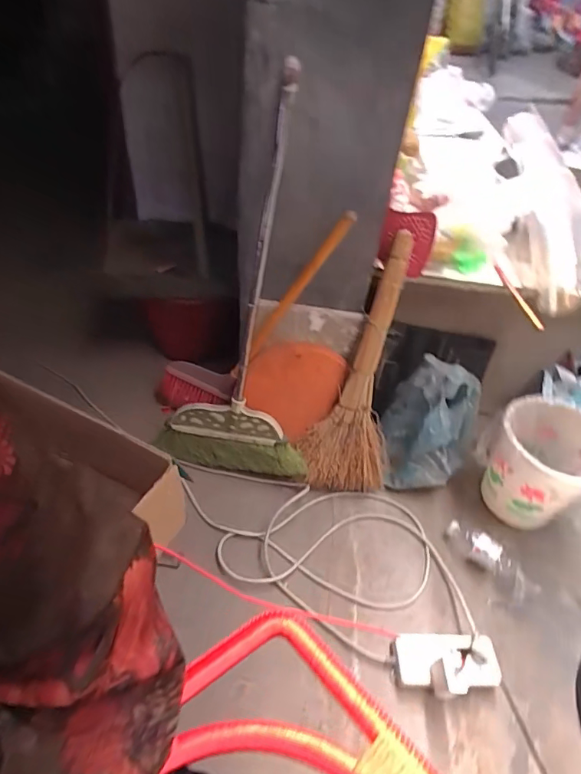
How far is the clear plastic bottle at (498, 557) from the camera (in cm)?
98.4
